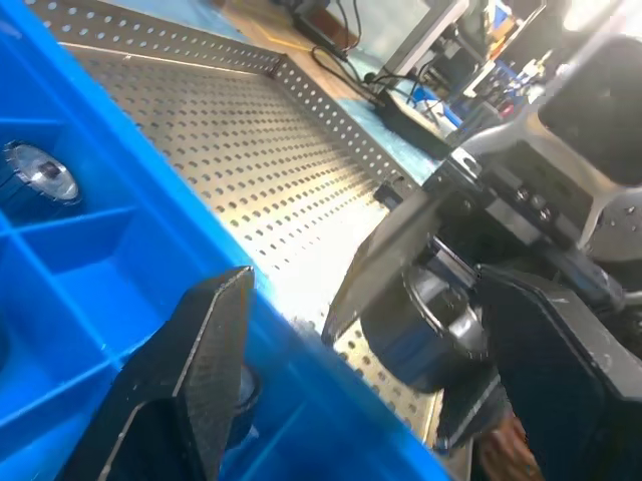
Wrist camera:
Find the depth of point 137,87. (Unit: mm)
Approximately 342 mm

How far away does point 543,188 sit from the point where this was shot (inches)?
Approximately 5.6 in

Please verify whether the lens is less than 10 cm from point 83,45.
No

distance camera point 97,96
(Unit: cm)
Approximately 18.3 cm

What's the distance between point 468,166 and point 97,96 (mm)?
Approximately 170 mm

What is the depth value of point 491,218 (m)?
Approximately 0.143 m

